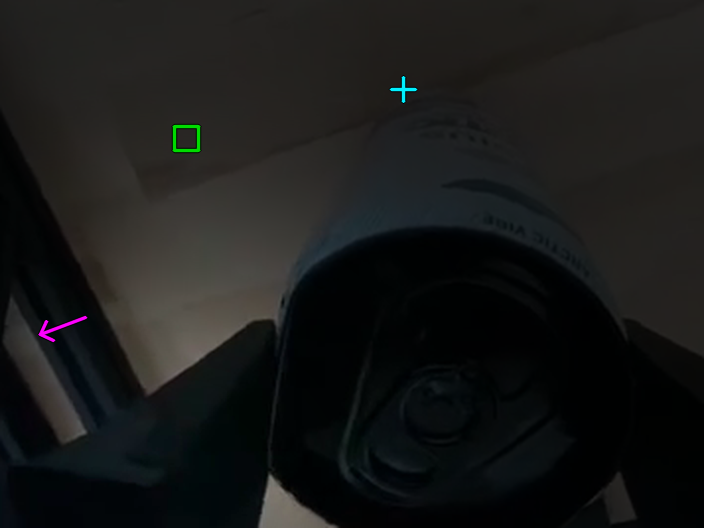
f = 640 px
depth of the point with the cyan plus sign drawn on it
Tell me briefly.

Roughly 22.7 cm.

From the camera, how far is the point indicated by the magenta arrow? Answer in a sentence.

It's about 26.7 cm away.

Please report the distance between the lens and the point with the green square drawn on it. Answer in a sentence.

The depth is 24.8 cm.

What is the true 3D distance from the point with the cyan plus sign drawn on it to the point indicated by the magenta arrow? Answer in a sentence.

I get 17.5 cm.

